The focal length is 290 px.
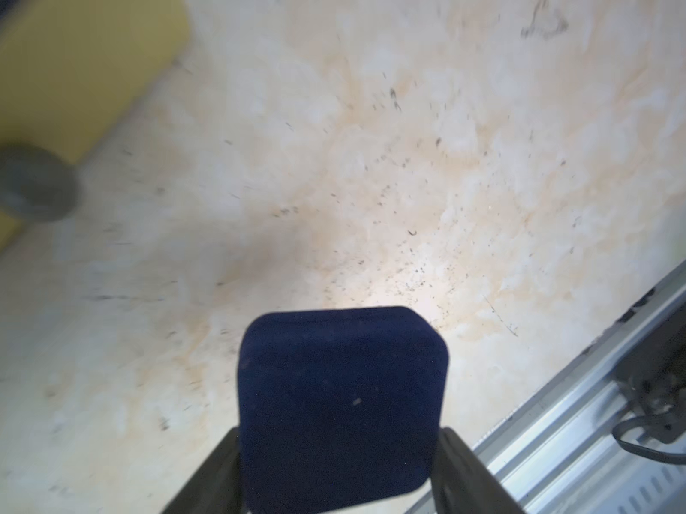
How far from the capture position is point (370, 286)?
6.72 inches

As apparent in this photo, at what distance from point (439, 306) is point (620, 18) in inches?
7.63

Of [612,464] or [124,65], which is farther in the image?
[612,464]

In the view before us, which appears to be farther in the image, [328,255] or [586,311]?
[586,311]

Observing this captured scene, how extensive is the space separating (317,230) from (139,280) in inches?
3.90

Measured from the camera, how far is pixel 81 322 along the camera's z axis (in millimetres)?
144

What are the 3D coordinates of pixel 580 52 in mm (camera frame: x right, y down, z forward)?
(140, -114, 183)

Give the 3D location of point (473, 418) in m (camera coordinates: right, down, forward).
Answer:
(0.086, 0.101, 0.191)

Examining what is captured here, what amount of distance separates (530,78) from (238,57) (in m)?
0.17

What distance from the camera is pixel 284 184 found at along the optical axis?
15.8cm

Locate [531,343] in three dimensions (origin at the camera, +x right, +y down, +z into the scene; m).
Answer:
(0.125, 0.054, 0.194)

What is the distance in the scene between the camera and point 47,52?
0.315ft

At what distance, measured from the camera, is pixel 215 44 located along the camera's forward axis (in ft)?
0.48

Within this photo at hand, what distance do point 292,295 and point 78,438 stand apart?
0.14 metres

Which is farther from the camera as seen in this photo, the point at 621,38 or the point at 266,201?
the point at 621,38

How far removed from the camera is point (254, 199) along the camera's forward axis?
156 millimetres

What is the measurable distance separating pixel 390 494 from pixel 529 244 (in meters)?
0.17

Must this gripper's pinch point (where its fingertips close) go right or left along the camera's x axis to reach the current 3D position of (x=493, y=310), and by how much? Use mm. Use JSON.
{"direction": "right", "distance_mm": 99}

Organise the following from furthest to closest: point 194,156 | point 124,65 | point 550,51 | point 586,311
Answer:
point 586,311 → point 550,51 → point 194,156 → point 124,65

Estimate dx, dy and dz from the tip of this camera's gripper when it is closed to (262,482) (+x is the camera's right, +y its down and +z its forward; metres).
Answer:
(-0.017, -0.003, -0.024)

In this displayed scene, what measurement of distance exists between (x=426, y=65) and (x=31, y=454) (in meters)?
0.30

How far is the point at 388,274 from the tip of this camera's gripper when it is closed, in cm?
9.6

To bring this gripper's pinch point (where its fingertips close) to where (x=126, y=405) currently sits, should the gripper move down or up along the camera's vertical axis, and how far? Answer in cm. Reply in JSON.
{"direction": "down", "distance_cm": 2.2}

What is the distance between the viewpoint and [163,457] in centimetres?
15.7

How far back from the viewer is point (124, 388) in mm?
150

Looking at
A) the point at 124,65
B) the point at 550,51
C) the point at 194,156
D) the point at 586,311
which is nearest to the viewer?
the point at 124,65

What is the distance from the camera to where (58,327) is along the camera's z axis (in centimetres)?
14.3
